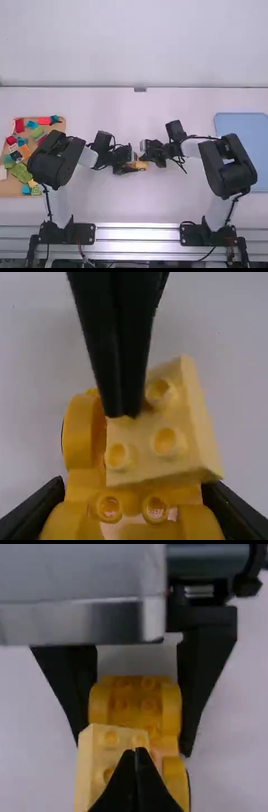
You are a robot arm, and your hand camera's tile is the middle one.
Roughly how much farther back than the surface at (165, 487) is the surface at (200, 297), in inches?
Around 4.2 inches

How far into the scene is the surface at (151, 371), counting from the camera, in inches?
Around 2.9 inches

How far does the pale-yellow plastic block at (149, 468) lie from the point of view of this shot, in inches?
Around 2.5 inches

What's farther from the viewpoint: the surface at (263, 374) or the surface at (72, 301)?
The surface at (72, 301)

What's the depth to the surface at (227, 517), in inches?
Around 2.7 inches

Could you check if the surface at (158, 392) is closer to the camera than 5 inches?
Yes

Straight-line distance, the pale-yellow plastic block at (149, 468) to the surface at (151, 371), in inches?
Around 1.3 inches

